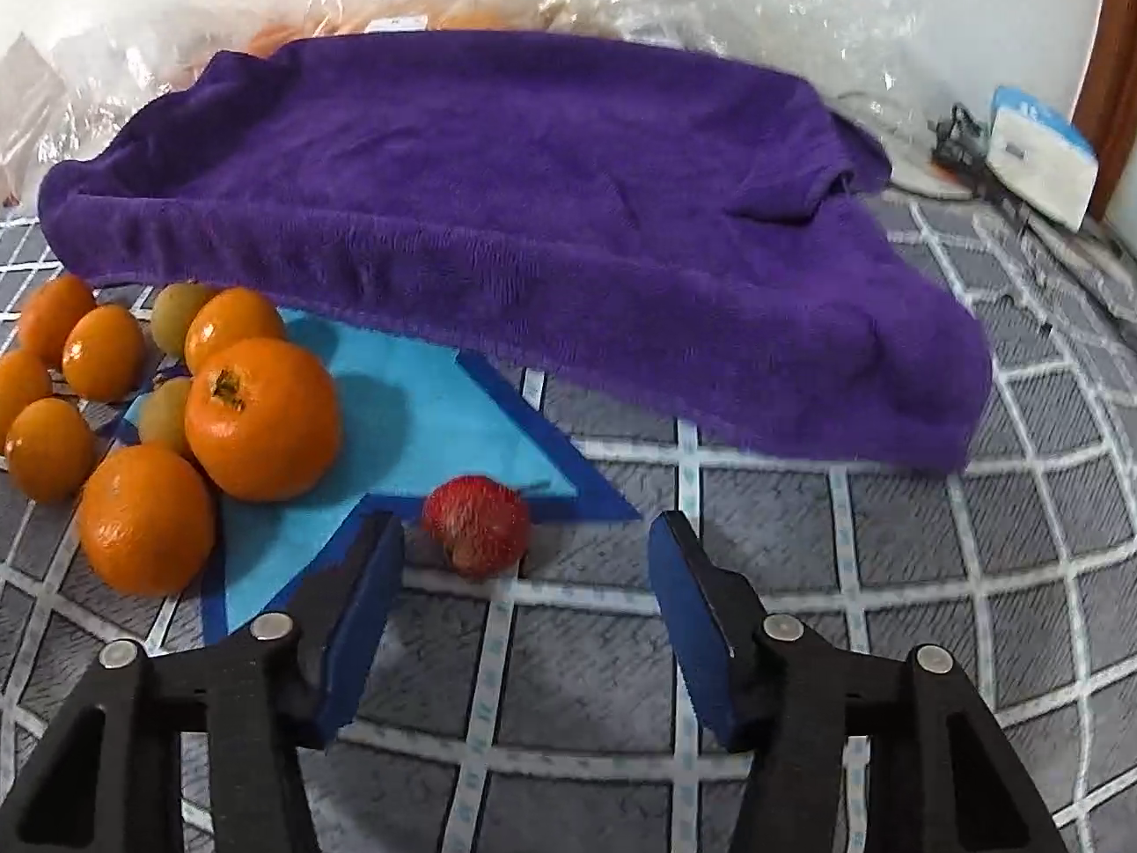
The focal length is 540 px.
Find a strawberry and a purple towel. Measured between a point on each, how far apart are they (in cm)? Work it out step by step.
Strawberry: at (477, 517), depth ≈ 11.4 cm
Purple towel: at (643, 223), depth ≈ 18.7 cm
Offset in the image plane ≈ 10.2 cm
Depth offset = 18.7 - 11.4 = 7.3 cm
Straight-line distance = √(offset in the image plane² + depth offset²) = √(10.2² + 7.3²) = 12.5 cm
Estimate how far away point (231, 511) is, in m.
0.128
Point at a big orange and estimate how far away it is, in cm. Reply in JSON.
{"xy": [261, 409], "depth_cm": 11.2}
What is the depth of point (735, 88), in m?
0.236
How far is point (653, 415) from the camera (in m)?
0.143
